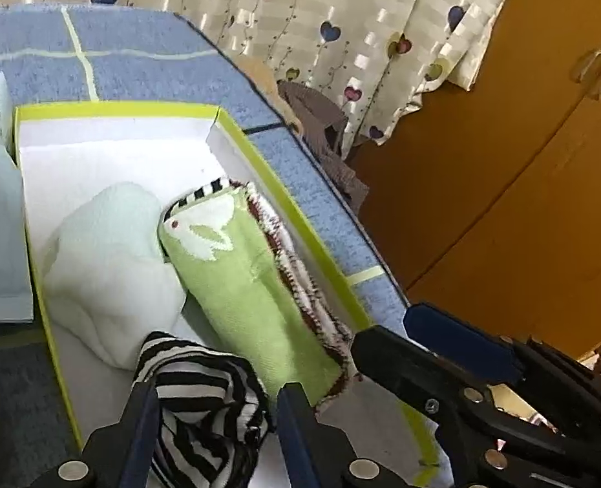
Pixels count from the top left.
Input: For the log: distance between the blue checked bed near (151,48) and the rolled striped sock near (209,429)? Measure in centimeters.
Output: 40.8 cm.
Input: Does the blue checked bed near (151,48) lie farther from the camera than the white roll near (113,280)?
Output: Yes.
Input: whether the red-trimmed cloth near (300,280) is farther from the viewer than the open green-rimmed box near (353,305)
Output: No.
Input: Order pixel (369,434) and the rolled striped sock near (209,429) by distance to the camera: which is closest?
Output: The rolled striped sock near (209,429).
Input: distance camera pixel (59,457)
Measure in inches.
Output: 4.7 in.
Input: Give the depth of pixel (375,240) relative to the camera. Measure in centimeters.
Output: 111.5 cm.
